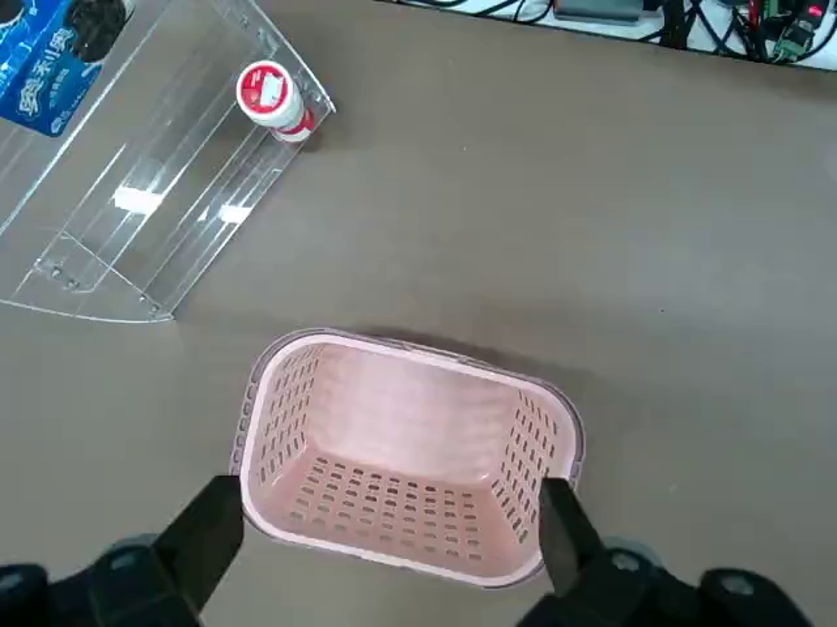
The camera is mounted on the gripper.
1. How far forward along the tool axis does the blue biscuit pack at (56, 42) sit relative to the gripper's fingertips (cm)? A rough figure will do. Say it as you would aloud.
twenty-one centimetres
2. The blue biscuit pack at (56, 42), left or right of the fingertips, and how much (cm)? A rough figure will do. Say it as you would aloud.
twenty-four centimetres to the left
